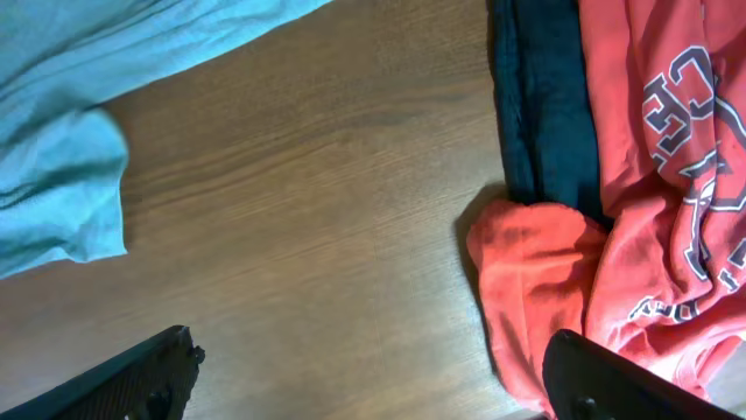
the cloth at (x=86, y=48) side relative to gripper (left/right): left
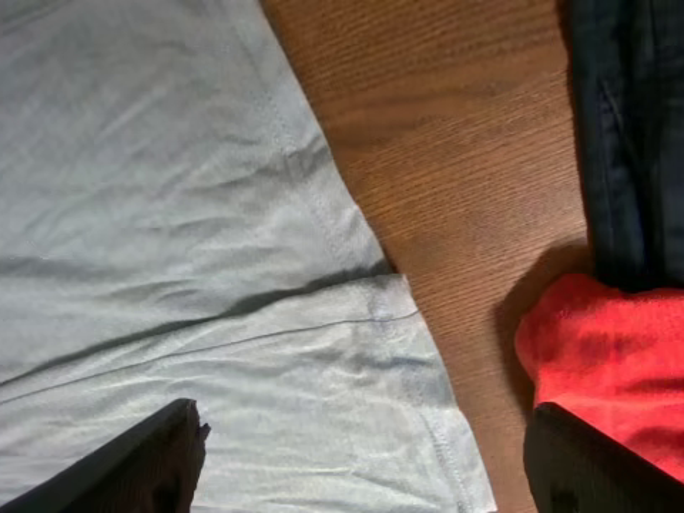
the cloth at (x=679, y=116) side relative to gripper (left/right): right
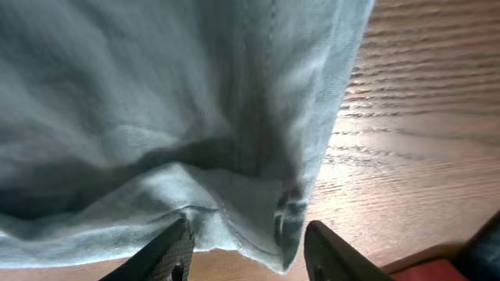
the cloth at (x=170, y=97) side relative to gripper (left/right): left
